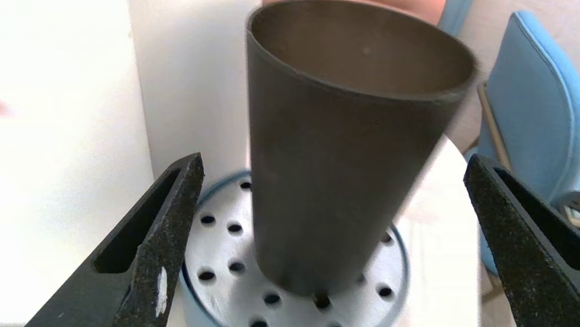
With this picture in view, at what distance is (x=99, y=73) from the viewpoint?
0.125m

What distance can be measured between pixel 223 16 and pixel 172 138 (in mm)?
58

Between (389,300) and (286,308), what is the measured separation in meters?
0.057

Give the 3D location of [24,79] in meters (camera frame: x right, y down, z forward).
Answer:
(-0.084, -0.026, 0.117)

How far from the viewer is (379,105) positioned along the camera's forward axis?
4.09 inches

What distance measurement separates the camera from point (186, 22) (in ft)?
0.464

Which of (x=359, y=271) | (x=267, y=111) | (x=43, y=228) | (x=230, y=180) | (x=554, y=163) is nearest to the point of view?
(x=267, y=111)

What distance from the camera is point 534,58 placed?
2.205 feet

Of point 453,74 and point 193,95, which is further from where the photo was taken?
point 193,95

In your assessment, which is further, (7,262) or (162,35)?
(7,262)

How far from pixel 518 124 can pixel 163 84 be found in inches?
30.52

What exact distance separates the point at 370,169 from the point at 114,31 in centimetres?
9.6

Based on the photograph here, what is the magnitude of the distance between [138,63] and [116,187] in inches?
2.19

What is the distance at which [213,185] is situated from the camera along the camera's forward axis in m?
0.222

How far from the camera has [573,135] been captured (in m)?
0.562

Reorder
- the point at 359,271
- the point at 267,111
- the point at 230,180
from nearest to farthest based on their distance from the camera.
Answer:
the point at 267,111 < the point at 359,271 < the point at 230,180

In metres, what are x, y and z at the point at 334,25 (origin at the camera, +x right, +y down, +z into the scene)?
(0.019, -0.057, 0.152)

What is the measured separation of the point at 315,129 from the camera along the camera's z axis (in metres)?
0.115

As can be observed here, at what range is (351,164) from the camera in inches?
4.76

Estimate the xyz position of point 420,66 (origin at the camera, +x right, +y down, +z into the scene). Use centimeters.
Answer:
(5.3, -4.0, 14.6)

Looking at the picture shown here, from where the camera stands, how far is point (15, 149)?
130 mm

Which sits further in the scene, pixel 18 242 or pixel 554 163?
pixel 554 163

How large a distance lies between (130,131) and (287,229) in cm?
7.5
